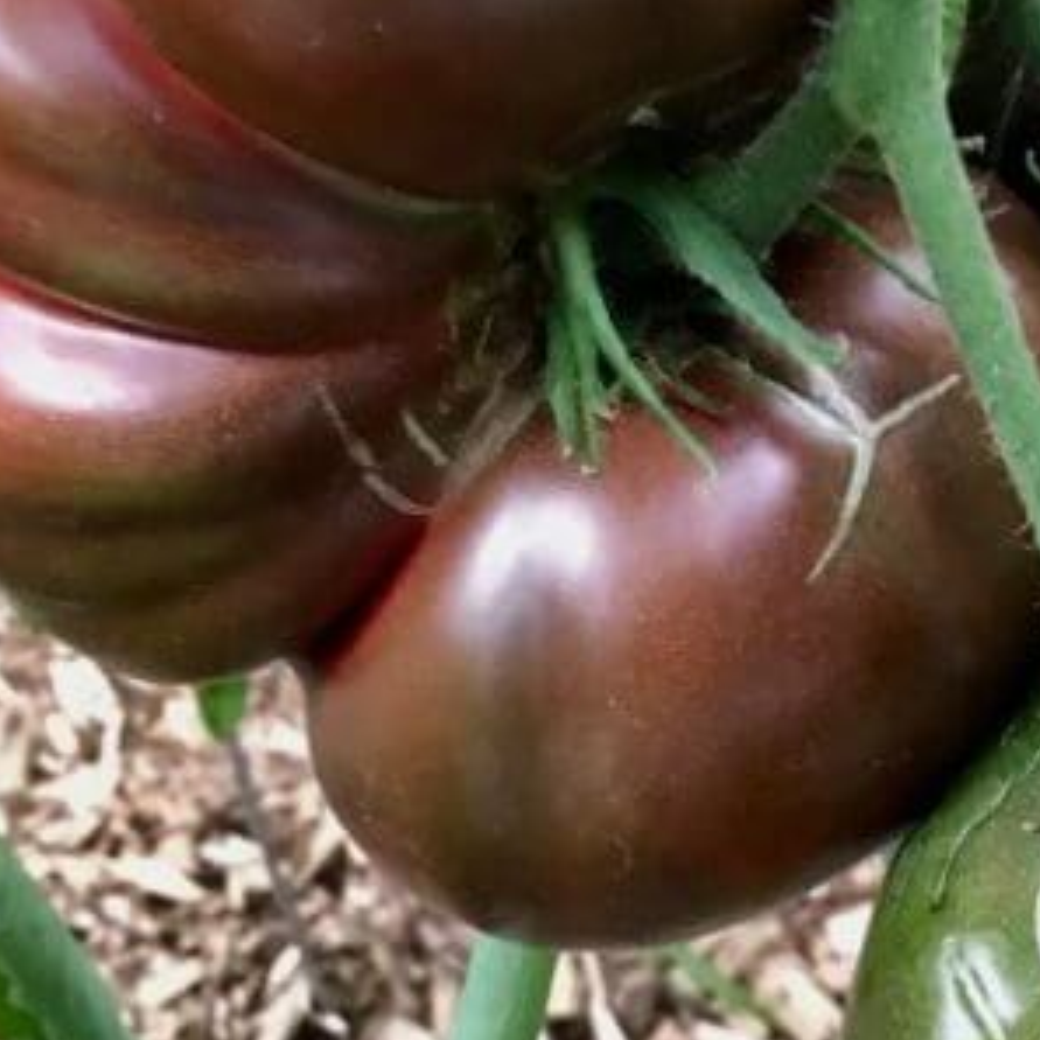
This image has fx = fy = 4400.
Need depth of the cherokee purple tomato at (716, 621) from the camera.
Maybe 0.351 metres.
